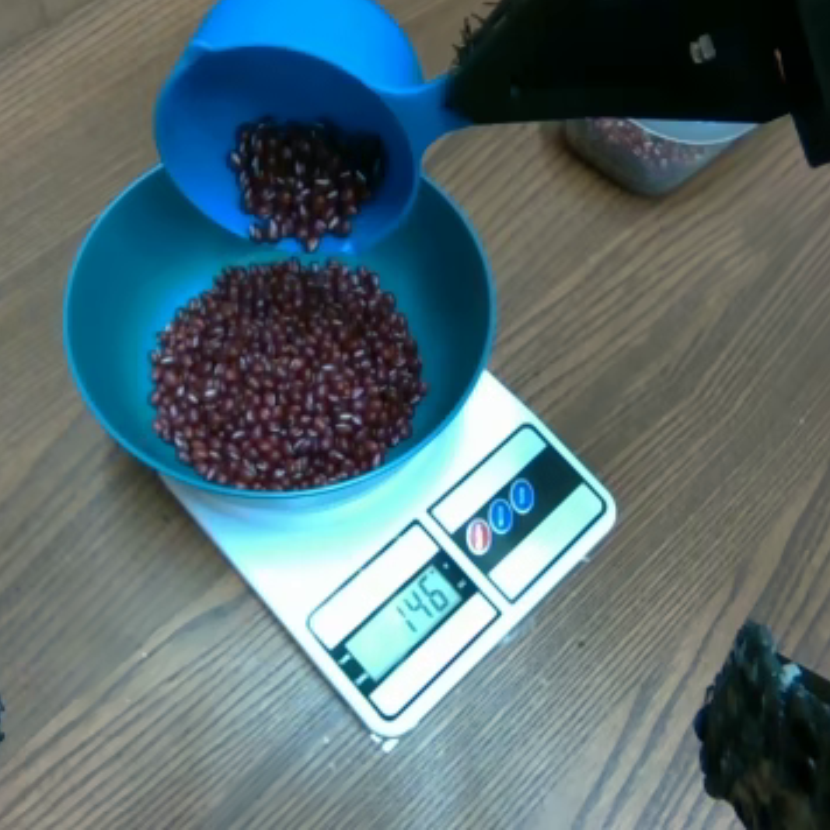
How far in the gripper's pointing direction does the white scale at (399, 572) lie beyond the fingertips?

19.7 cm.

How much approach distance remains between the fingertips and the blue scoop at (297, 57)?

The blue scoop at (297, 57) is 15.7 cm ahead.

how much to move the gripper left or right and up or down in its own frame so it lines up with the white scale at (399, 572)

The gripper should go 1.5 cm right and 13.7 cm down.

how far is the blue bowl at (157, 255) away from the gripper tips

The gap is 28.3 cm.

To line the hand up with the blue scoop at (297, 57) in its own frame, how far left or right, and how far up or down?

In the end effector's frame, pointing the fingers straight at the blue scoop at (297, 57) calls for a shift of 1.8 cm left and 6.9 cm up.

